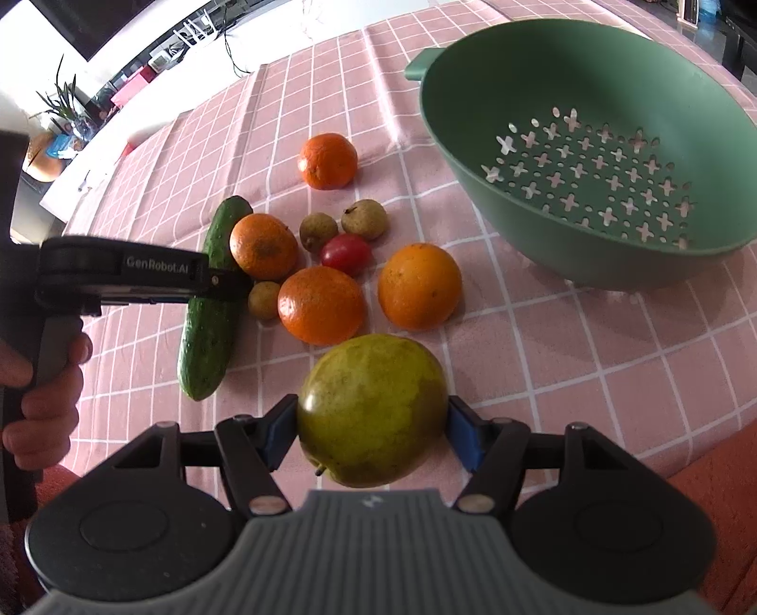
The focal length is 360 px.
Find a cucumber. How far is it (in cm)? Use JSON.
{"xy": [211, 321], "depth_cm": 20.9}
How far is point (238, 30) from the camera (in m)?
1.081
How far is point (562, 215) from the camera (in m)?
0.187
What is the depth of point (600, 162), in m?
0.190
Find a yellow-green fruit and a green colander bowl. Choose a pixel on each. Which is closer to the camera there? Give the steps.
Yellow-green fruit: at (372, 410), depth ≈ 11.0 cm
Green colander bowl: at (603, 154), depth ≈ 19.1 cm
Depths: 11.0 < 19.1
Answer: yellow-green fruit
